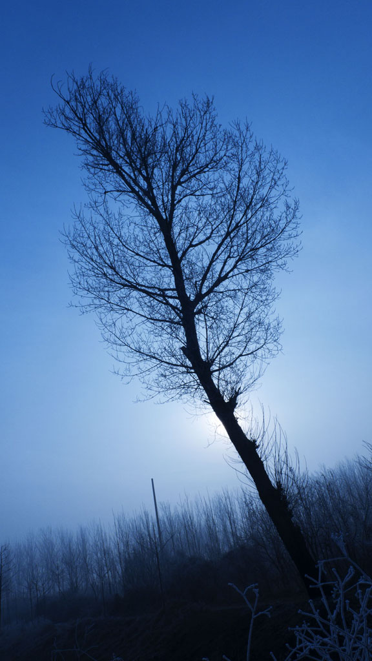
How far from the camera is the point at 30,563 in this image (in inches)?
1838

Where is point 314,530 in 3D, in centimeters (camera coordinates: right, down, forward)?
(292, 456, 966)

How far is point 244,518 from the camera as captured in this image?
1817cm

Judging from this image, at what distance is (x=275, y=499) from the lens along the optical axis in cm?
578

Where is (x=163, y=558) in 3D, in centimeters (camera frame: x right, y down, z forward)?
(-128, 1267, 2361)

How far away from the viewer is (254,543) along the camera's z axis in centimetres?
1399

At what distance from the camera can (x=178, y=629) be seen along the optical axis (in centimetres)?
1075

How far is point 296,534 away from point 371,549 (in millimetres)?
4645

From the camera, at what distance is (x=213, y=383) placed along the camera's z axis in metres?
6.37

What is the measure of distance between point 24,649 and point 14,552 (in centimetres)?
4121

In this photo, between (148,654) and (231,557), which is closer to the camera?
(148,654)

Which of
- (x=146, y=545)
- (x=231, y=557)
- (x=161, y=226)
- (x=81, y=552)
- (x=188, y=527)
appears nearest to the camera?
(x=161, y=226)

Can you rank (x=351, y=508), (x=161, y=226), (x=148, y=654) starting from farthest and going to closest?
(x=351, y=508) > (x=148, y=654) > (x=161, y=226)

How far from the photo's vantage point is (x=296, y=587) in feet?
31.2

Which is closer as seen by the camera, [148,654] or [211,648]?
[211,648]

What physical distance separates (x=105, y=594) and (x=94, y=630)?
13.1 m

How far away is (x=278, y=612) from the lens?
7.55 m

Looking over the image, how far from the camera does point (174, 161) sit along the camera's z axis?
7688 mm

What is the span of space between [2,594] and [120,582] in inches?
1119

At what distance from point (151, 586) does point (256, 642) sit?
52.0 ft

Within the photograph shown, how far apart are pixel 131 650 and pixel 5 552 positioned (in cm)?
2698

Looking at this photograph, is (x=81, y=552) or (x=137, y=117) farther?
(x=81, y=552)

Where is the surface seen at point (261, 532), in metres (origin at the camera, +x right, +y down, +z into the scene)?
(2.14, 5.71, 11.96)
